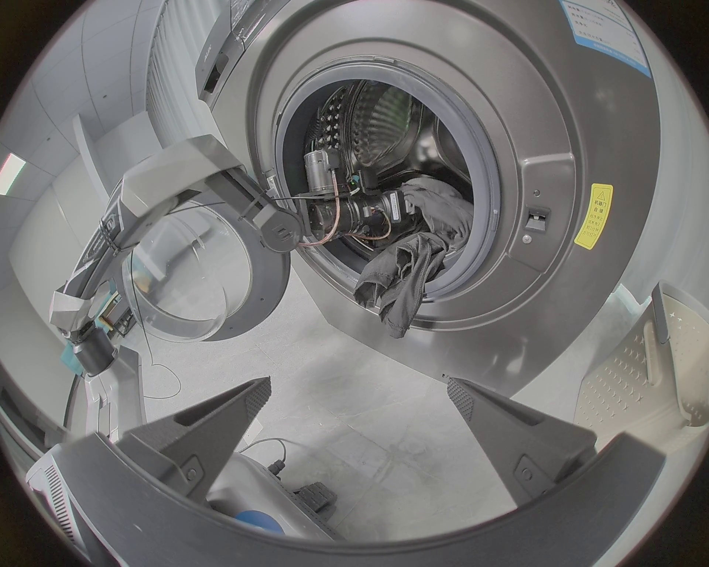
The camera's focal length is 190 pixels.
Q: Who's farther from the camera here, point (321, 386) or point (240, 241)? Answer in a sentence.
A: Between point (321, 386) and point (240, 241), the more distant from the lens is point (321, 386).
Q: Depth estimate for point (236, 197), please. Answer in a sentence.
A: Along the camera's viewing axis, point (236, 197) is 19.9 cm out.
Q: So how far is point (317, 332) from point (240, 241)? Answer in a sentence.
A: The real-world distance between point (317, 332) and point (240, 241) is approximately 47.0 cm.
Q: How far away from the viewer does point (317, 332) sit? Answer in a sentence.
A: The distance between the camera and point (317, 332) comes out to 70.9 cm.
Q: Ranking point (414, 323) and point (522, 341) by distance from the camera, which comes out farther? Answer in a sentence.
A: Comparing point (522, 341) and point (414, 323), the more distant object is point (414, 323).
